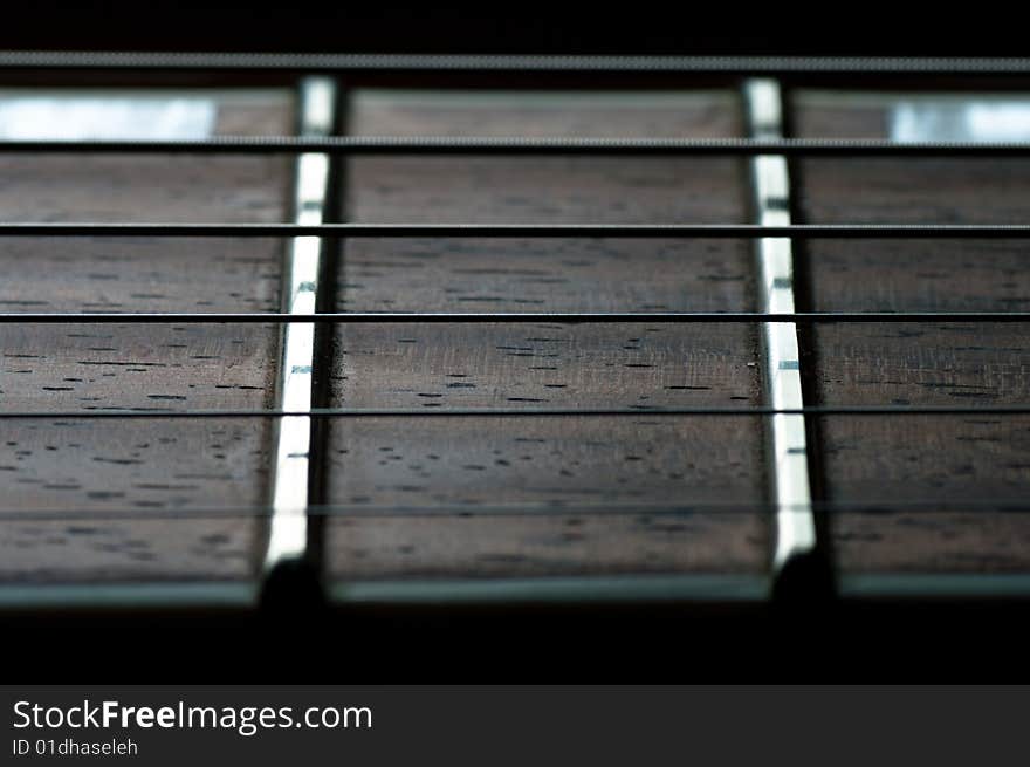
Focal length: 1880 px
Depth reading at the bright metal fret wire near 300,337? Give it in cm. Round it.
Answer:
11
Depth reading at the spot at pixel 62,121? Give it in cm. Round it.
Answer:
12
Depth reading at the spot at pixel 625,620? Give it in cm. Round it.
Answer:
10
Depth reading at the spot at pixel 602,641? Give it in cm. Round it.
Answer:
10
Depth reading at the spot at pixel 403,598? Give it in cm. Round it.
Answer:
10
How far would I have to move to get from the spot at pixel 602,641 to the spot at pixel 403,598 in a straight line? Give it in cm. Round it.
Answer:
1
